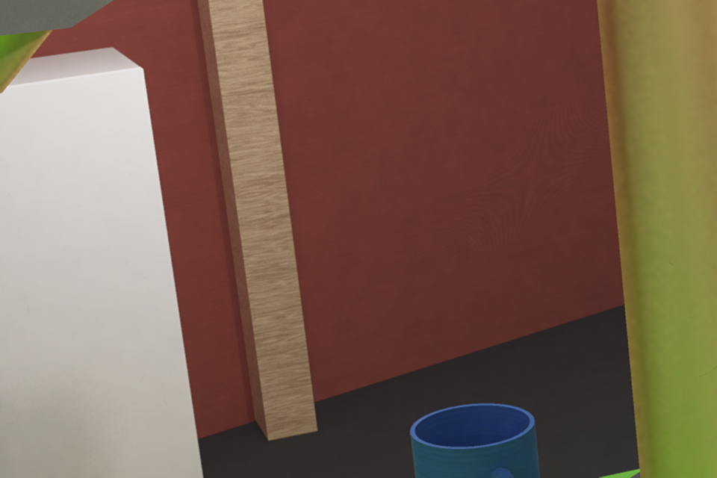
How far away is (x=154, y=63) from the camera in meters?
3.97

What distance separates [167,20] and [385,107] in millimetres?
724

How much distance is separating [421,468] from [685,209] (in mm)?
478

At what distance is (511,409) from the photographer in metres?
1.06

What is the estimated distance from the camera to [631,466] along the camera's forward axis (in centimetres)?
365.1

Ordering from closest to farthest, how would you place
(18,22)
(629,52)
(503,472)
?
(18,22) < (629,52) < (503,472)

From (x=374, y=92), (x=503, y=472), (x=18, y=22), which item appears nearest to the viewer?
(x=18, y=22)

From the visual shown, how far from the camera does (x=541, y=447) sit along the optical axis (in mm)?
3838

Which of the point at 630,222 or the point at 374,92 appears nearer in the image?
the point at 630,222

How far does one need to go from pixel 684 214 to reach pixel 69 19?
0.806 ft

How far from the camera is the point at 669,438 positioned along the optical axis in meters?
0.61

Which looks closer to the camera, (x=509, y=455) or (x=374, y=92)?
(x=509, y=455)

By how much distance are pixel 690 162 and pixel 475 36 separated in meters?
3.98

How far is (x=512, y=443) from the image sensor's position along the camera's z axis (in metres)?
1.00

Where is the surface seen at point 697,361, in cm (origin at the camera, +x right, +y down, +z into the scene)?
(13.2, 4.8, 59.6)

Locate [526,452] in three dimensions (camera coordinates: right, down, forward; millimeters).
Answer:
(112, 142, 1014)

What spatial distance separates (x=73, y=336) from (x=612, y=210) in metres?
2.34

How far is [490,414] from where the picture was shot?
1074 mm

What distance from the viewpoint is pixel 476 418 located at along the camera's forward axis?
1.08 metres

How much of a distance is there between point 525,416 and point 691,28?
0.53 meters

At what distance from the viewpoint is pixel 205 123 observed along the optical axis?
4070 millimetres

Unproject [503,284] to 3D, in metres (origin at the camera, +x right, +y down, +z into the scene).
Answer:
(0.444, 0.141, 4.685)
